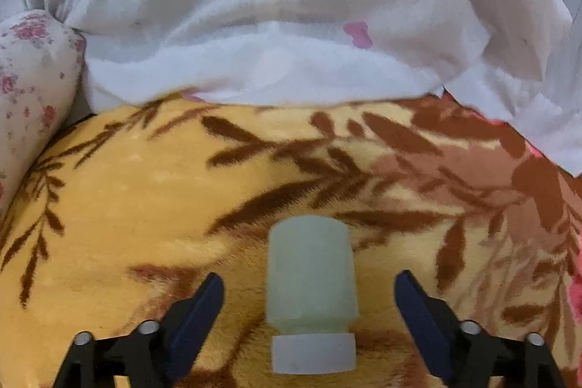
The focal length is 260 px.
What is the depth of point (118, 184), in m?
0.181
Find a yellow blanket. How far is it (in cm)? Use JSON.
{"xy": [120, 210], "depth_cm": 16.5}
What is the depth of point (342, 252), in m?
0.112
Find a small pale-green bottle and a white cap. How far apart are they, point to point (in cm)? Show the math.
Small pale-green bottle: pixel (311, 272), depth ≈ 10.3 cm
White cap: pixel (313, 353), depth ≈ 8.8 cm
Offset in the image plane ≈ 2.9 cm
Depth offset = 10.3 − 8.8 = 1.5 cm
Straight-line distance = √(offset in the image plane² + depth offset²) = √(2.9² + 1.5²) = 3.3 cm
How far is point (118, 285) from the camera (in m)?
0.128
